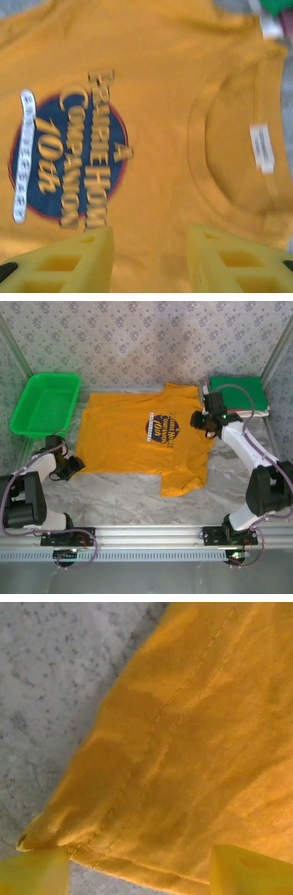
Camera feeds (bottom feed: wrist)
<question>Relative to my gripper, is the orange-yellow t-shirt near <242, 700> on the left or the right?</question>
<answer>Right!</answer>
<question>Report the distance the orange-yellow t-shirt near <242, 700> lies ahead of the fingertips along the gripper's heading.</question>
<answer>Close to 1.9 cm.</answer>
